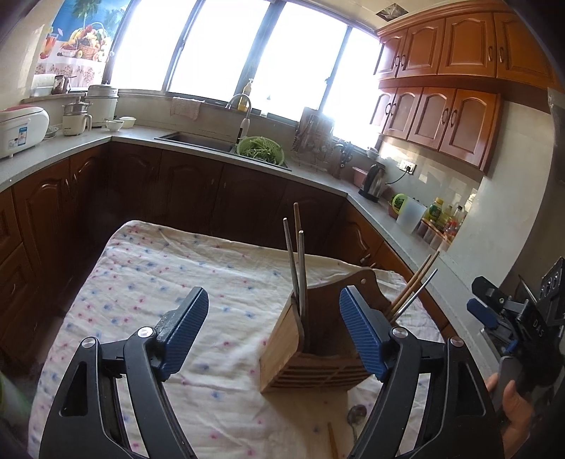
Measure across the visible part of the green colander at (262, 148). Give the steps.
Real size: about 30.4 cm
Edges: (238, 142), (284, 154)
Apparent size = sqrt((284 - 238)^2 + (154 - 142)^2) = 48 px
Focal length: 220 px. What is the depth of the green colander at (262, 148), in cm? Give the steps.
Distance from the camera = focal length * real size / apparent size = 220 * 30.4 / 48 = 139.3 cm
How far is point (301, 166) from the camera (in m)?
1.42
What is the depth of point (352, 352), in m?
0.19
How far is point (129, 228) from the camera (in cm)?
40.1
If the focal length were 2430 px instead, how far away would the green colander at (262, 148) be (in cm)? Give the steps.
Distance from the camera = focal length * real size / apparent size = 2430 * 30.4 / 48 = 1539.0 cm
